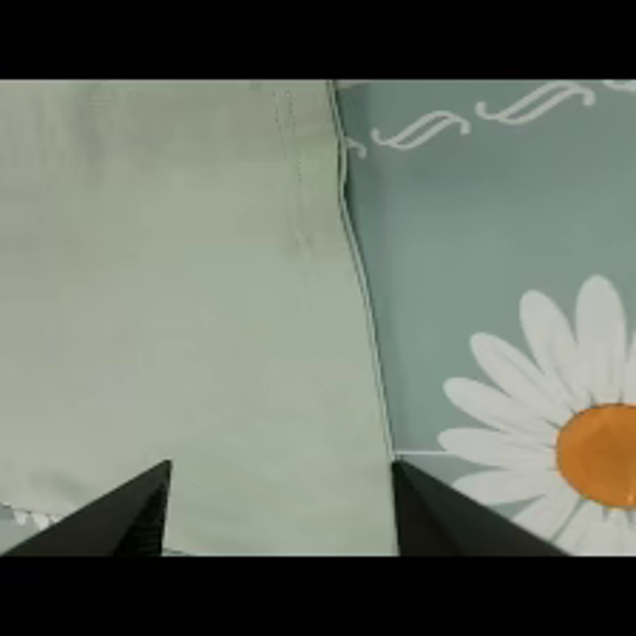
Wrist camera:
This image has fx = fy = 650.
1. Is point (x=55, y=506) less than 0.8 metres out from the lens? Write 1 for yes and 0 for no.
1
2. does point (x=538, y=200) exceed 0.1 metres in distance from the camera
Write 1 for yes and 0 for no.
1
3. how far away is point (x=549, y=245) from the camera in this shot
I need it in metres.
0.199
